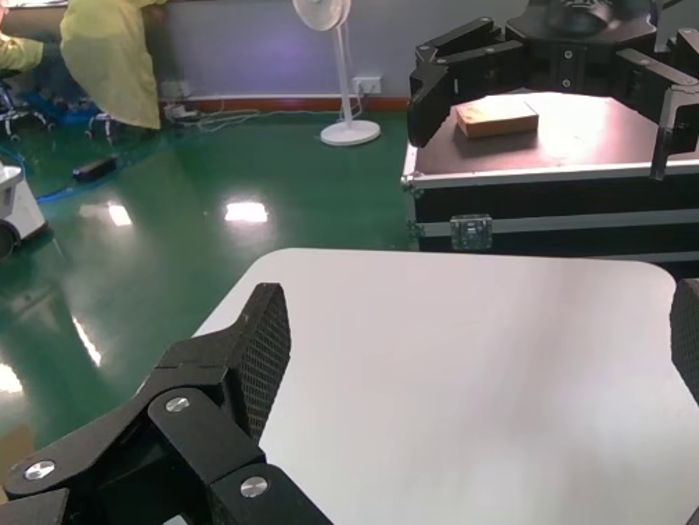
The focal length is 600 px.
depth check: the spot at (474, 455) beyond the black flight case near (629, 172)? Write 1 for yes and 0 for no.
0
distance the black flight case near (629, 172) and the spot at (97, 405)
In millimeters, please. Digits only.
1563
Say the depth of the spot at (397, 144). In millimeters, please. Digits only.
3265
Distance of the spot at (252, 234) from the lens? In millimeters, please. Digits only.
2449
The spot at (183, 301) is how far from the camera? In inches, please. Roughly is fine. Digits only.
81
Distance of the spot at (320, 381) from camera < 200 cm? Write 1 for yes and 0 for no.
1
